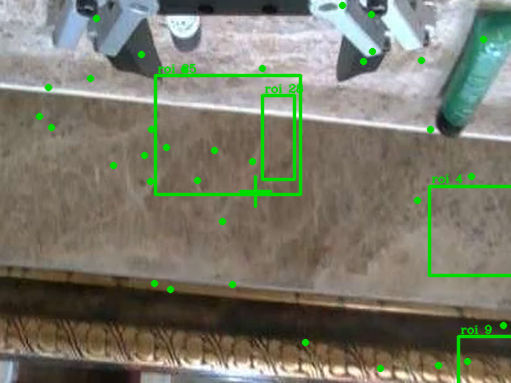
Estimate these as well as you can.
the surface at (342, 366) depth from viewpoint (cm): 35
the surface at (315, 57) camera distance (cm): 33
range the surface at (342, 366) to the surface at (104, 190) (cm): 23
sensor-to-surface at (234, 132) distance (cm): 40
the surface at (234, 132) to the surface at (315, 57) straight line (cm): 10
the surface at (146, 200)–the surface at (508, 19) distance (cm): 30
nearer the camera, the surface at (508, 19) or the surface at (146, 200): surface at (508, 19)
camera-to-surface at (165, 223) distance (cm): 38
